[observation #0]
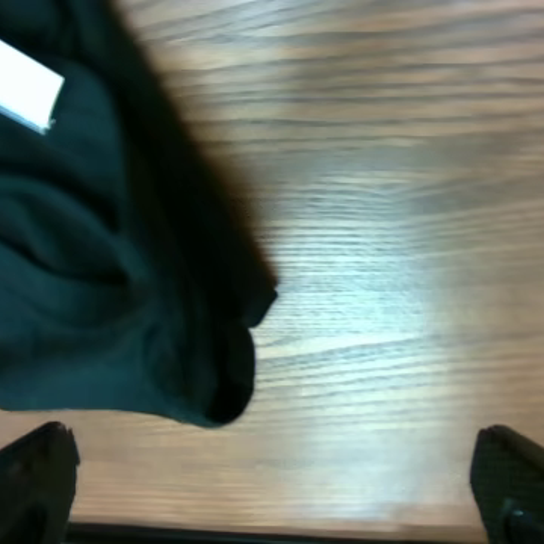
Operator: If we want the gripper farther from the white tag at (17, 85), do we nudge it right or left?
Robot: right
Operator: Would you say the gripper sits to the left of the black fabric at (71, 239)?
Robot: No
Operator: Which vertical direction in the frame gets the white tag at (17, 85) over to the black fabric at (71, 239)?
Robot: down
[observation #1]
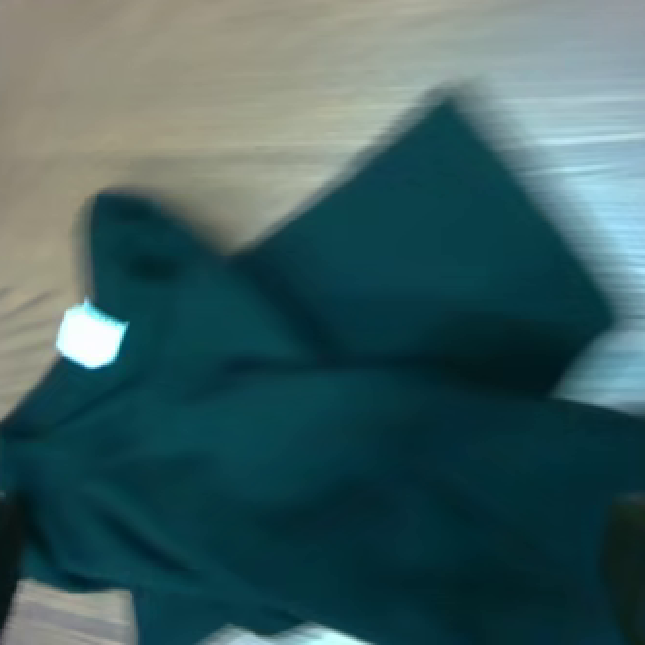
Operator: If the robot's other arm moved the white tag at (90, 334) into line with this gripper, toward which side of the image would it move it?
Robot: right
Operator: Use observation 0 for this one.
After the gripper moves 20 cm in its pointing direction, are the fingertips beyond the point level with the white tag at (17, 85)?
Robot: Yes
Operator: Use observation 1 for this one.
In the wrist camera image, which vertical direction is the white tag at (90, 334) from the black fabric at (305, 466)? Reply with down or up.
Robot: up
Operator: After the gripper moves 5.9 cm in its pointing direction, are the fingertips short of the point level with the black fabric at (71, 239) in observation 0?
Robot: Yes
